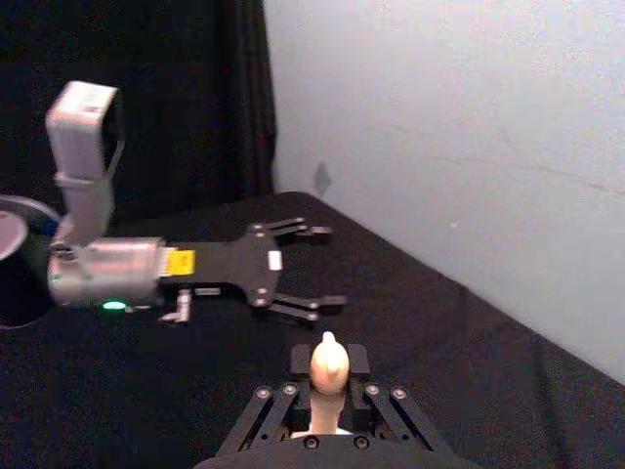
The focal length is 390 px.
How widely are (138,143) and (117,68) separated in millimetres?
148

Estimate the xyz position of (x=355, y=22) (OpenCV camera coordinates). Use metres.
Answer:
(0.069, -0.321, 0.578)

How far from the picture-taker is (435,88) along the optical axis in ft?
1.583

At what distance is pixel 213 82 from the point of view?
85.0cm

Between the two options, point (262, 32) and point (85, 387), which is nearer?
point (85, 387)

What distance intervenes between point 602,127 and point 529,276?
17.1cm

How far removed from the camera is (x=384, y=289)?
51.0 centimetres

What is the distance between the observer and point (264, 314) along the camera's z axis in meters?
0.301

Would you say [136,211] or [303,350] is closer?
[303,350]

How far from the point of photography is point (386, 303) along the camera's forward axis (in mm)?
484

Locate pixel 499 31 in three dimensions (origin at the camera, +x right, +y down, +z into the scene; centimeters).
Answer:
(19.5, -20.9, 39.3)

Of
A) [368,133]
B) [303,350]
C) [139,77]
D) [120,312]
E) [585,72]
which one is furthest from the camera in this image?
[139,77]

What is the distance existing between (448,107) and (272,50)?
19.62 inches

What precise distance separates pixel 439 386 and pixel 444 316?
110mm

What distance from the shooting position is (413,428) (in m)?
0.122

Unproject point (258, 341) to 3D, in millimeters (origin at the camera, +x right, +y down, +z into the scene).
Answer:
(-58, 119, 427)

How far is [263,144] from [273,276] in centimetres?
65.5

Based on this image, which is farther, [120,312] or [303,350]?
[120,312]

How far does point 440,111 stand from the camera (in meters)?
0.484

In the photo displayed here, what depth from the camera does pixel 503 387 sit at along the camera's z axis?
36.2 cm

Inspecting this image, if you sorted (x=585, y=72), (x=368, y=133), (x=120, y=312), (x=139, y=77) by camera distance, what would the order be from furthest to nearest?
(x=139, y=77) > (x=368, y=133) > (x=120, y=312) > (x=585, y=72)

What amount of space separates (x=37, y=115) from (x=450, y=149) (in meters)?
0.744

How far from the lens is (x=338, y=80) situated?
0.654m
